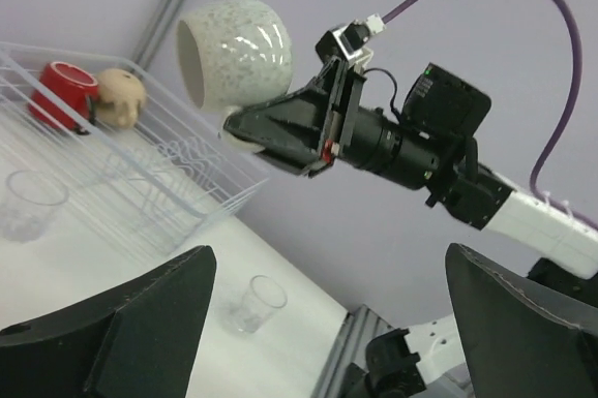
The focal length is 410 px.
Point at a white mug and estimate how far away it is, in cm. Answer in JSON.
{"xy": [232, 41], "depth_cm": 31.1}
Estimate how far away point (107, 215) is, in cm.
61.9
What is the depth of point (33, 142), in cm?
64.3
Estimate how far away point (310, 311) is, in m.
0.76
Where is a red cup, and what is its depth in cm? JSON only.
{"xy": [73, 84], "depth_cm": 65.0}
